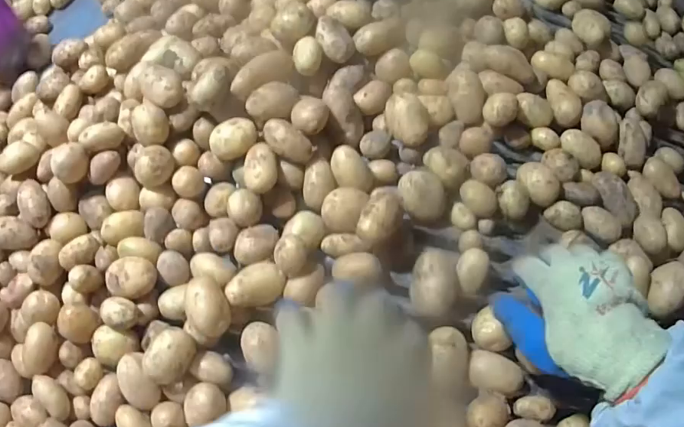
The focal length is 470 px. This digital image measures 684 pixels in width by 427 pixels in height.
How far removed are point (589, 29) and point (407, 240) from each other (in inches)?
16.62

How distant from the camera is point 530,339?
13.70 inches

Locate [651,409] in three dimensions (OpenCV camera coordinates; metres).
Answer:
(0.208, 0.120, 0.242)

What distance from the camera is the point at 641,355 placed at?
0.273 meters

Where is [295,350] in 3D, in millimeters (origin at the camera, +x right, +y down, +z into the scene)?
(-39, 115, 384)

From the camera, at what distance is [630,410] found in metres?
0.254

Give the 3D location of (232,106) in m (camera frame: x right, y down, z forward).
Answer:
(-0.121, -0.122, 0.509)

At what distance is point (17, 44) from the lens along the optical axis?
55.7cm

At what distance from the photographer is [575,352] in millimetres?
305

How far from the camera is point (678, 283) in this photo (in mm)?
422

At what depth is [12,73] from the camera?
22.46 inches

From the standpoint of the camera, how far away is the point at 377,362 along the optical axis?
0.394m

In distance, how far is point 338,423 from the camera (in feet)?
1.245
